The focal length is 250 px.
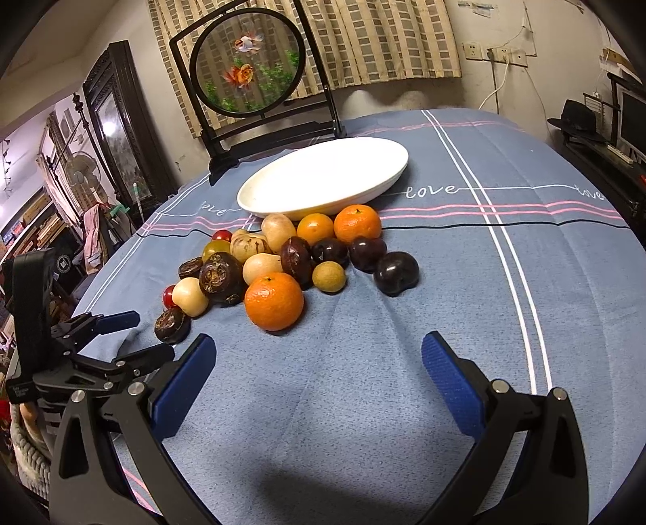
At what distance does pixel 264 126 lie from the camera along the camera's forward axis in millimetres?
1167

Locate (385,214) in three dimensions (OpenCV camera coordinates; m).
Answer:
(0.072, -0.055, 0.264)

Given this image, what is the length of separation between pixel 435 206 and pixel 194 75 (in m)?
0.643

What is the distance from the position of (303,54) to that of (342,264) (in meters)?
0.499

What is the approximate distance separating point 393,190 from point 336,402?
0.253 m

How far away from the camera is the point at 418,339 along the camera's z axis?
14.6 cm

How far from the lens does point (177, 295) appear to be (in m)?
0.213

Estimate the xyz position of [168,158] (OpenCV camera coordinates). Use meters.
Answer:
(-1.087, -0.750, 1.420)

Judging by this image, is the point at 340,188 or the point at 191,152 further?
the point at 191,152

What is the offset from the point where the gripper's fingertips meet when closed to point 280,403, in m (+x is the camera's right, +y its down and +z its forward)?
(-0.026, 0.052, 0.009)

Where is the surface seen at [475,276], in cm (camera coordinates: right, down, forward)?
(12.0, 0.9, 16.5)

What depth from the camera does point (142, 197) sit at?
56.16 inches

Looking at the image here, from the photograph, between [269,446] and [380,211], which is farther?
[380,211]

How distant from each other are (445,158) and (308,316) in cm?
30.5

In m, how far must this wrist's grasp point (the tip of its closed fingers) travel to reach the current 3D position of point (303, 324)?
0.057

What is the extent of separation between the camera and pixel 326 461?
0.340 ft

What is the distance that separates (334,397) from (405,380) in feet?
0.144

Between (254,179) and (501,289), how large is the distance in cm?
38.5

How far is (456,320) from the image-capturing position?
0.477ft

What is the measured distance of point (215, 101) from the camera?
493 millimetres

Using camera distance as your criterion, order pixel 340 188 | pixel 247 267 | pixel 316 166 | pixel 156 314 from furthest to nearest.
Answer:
1. pixel 316 166
2. pixel 340 188
3. pixel 156 314
4. pixel 247 267

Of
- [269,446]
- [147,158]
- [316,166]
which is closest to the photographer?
[269,446]

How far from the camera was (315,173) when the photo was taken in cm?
39.6

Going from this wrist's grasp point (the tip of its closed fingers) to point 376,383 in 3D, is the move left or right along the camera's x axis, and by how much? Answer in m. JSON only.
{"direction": "right", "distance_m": 0.033}

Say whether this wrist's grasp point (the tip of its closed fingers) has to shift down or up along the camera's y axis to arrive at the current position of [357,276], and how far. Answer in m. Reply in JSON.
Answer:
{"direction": "up", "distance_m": 0.026}

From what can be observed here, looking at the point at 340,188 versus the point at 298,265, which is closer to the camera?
the point at 298,265

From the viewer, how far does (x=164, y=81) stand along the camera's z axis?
1.004 meters
